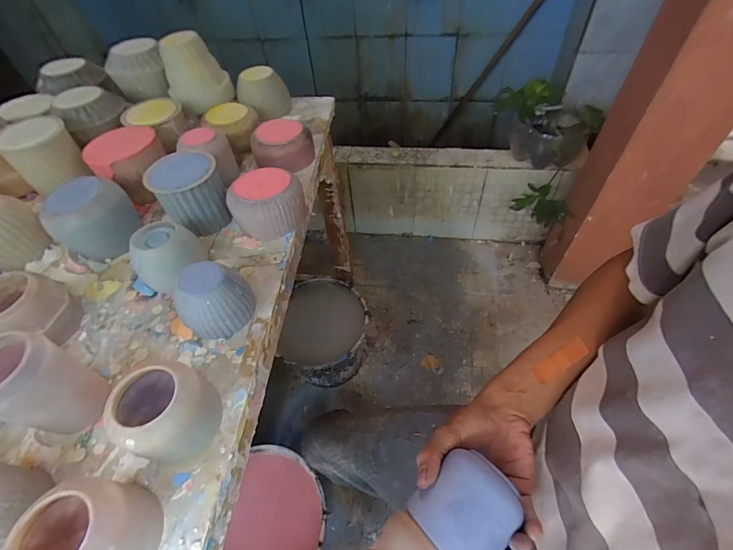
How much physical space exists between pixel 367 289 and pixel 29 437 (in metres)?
1.112

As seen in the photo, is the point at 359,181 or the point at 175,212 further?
the point at 359,181

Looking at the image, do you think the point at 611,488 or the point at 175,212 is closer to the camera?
the point at 611,488

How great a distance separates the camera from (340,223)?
1.022m

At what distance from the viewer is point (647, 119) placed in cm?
79.8

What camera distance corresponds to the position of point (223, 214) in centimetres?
53.5

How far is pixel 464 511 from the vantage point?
0.270 metres

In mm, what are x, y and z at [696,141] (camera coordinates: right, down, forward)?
(771, -313, 828)

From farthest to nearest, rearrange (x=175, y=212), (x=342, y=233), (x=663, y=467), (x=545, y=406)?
(x=342, y=233) → (x=175, y=212) → (x=545, y=406) → (x=663, y=467)

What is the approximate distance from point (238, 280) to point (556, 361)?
36.8 cm

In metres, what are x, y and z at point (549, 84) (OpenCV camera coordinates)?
(0.607, -0.635, 1.177)

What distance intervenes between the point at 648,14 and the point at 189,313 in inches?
57.72

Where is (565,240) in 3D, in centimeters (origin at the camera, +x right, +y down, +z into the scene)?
(66.0, -11.4, 117.6)

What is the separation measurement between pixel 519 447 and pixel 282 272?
34.3cm

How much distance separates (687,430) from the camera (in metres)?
0.221

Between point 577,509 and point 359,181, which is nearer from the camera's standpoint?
point 577,509

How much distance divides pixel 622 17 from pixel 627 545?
1.370 meters

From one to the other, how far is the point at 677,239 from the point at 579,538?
10.35 inches

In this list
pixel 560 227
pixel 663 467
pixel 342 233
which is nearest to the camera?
pixel 663 467

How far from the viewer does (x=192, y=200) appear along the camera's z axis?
483 mm

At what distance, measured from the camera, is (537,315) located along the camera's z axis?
1.272 meters

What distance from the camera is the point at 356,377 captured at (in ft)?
3.833

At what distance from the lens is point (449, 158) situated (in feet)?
4.231
